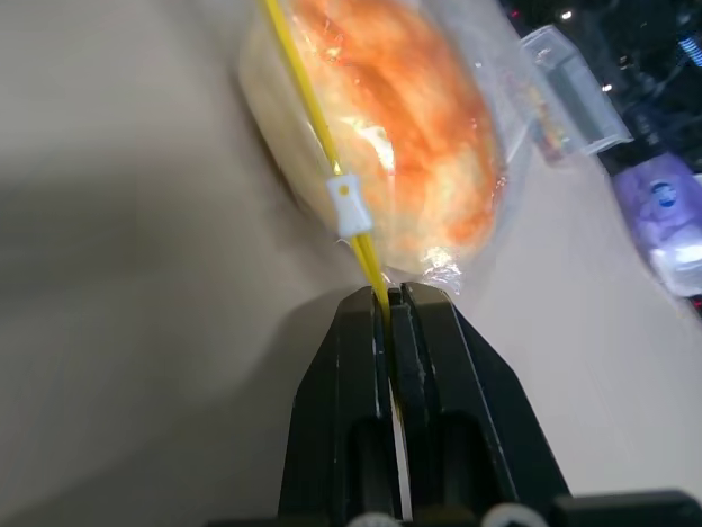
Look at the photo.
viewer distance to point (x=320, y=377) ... 7.1 cm
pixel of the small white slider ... (x=347, y=206)
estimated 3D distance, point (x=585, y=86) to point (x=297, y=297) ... 41.0 cm
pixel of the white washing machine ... No white washing machine in this image
